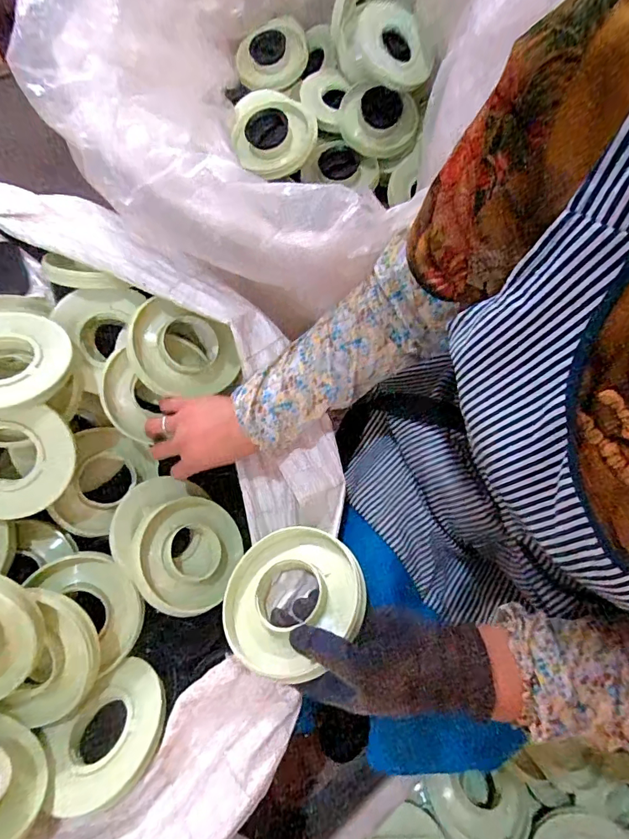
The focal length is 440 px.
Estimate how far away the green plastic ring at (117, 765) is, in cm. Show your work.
Edge pixels: (48, 794), (165, 693)
Actual size ≈ 15.1 cm
Apparent size = sqrt((165 - 48)^2 + (794 - 693)^2) = 155 px
Depth = focal length * actual size / apparent size = 440 * 15.1 / 155 = 42.9 cm
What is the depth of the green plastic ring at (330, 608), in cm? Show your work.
Edge pixels: (293, 526), (293, 685)
Actual size ≈ 14.5 cm
Apparent size = 685 - 526 = 159 px
Depth = focal length * actual size / apparent size = 440 * 14.5 / 159 = 40.1 cm
